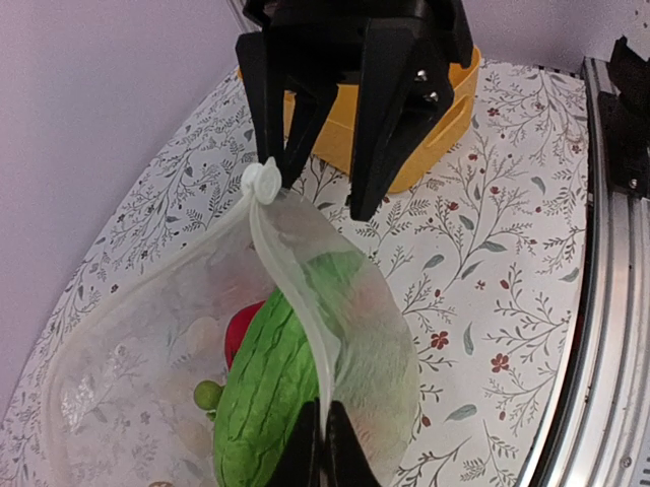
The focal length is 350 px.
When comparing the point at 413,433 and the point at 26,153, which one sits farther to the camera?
the point at 26,153

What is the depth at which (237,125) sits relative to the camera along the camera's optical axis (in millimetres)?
574

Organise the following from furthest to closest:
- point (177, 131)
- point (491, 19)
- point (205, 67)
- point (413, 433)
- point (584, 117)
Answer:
point (205, 67) > point (177, 131) > point (491, 19) > point (584, 117) > point (413, 433)

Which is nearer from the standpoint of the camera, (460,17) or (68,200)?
(460,17)

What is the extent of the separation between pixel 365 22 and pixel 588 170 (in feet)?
1.30

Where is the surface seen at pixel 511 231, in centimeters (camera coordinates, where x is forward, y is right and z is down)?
(33.7, 20.5, -0.8)

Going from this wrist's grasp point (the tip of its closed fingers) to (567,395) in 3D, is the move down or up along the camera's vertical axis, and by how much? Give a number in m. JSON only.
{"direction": "down", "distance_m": 0.092}

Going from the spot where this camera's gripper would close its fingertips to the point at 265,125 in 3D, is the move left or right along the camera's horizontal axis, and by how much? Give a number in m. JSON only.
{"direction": "left", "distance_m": 0.025}

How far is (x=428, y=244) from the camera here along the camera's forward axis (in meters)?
0.36

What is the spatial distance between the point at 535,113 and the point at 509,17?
0.21 metres

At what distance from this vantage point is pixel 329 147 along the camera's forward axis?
39.4 centimetres

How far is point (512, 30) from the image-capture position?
1.558 ft

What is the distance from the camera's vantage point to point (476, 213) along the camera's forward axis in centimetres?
36.1

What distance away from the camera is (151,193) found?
554 millimetres

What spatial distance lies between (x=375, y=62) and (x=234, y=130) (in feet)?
1.66

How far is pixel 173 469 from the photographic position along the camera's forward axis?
0.977 ft

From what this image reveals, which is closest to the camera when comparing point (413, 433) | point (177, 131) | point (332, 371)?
point (332, 371)

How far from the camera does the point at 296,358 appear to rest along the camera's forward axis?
11.5 cm

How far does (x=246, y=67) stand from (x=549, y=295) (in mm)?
329

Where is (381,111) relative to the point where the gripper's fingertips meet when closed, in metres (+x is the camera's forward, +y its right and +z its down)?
(0.023, 0.021, -0.097)

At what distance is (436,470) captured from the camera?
246 mm

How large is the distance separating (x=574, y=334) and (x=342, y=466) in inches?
12.50

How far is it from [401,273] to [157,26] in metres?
0.63

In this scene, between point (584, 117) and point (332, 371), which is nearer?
point (332, 371)

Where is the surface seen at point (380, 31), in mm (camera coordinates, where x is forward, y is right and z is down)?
(106, 21, -73)

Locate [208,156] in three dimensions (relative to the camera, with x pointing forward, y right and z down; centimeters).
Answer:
(55.3, -19.1, -13.9)

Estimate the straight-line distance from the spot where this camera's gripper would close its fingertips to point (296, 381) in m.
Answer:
0.02
